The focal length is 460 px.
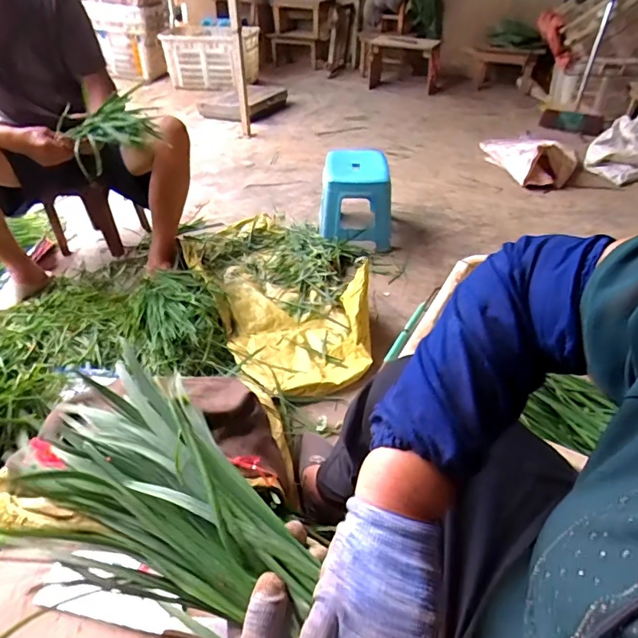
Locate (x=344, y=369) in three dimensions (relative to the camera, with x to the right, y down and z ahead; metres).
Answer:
(0.068, 0.132, 1.224)

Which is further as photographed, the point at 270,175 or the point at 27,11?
the point at 270,175

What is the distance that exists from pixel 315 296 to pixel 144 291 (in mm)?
509

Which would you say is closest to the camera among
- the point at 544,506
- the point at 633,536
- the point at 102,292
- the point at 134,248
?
the point at 633,536

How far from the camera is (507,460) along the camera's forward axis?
48.6 cm

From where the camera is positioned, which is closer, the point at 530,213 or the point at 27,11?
the point at 27,11

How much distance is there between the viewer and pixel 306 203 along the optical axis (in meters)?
2.022

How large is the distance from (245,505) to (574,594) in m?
0.233

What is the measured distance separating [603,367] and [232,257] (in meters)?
1.455

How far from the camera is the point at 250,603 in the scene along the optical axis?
333mm

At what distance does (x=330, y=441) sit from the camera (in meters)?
1.059

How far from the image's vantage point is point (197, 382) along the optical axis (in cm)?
81.3

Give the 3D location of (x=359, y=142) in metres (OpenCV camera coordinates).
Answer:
(0.242, -1.042, 2.742)

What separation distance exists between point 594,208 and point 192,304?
1.986 metres

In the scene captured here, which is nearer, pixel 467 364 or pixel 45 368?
pixel 467 364

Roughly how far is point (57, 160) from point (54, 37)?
1.194 ft

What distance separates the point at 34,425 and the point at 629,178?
2.662 metres

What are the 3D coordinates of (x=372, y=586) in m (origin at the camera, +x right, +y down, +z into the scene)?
(0.036, 0.182, 0.316)

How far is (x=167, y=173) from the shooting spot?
1382mm

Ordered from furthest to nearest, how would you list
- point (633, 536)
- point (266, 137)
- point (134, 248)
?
point (266, 137) → point (134, 248) → point (633, 536)

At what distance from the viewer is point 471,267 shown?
37.99 inches

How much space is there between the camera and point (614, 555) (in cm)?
24.1

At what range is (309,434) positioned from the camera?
40.38 inches
